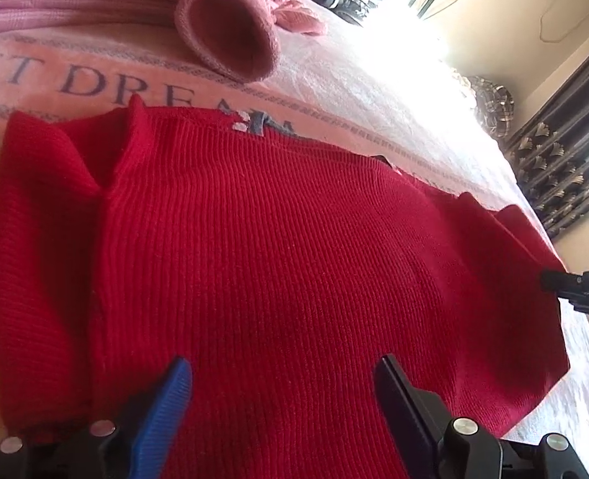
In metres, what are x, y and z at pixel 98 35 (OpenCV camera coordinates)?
(-0.178, -0.196, 0.236)

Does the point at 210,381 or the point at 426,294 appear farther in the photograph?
the point at 426,294

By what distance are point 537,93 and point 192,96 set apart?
3128 millimetres

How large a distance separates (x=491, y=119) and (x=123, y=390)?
257.2 centimetres

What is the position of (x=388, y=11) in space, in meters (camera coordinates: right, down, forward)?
(0.375, -0.905, 1.085)

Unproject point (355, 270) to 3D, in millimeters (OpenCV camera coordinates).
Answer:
(35, 18, 193)

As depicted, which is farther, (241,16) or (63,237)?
(241,16)

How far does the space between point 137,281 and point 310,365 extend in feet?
0.273

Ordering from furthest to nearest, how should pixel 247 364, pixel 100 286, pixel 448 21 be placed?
pixel 448 21, pixel 247 364, pixel 100 286

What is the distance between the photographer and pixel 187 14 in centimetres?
23.8

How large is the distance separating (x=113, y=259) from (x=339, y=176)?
0.602ft

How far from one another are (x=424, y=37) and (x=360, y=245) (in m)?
1.500

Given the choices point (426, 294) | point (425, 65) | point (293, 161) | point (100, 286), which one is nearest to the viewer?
point (100, 286)

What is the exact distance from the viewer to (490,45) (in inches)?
70.79

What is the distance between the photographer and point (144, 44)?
26.3 centimetres

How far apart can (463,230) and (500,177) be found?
613mm

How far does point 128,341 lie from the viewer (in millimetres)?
111

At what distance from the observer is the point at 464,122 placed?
914 mm

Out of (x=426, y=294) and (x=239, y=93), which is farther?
(x=239, y=93)

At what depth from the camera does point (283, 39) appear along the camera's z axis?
46.8 centimetres

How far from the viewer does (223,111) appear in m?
0.242

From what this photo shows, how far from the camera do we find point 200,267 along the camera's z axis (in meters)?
0.145

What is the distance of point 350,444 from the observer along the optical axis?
0.423 feet
